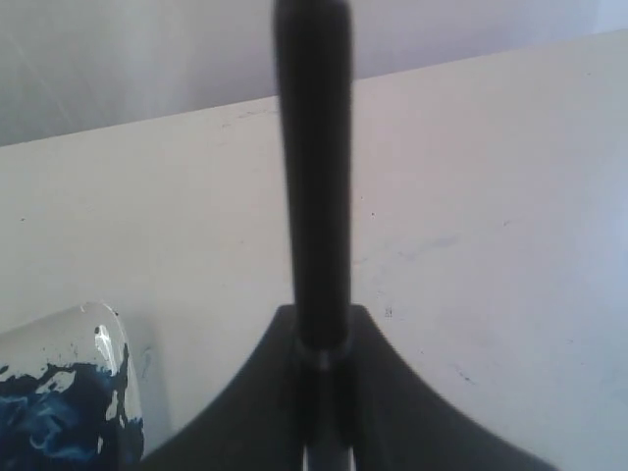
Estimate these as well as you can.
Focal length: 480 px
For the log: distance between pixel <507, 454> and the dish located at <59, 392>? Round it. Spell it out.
thirty-six centimetres
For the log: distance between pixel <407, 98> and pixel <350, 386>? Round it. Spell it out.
forty-seven centimetres
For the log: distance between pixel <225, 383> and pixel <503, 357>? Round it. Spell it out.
nineteen centimetres
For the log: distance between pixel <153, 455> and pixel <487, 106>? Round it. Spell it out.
fifty centimetres
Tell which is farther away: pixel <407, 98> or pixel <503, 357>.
pixel <407, 98>
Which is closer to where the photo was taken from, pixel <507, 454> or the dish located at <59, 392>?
pixel <507, 454>
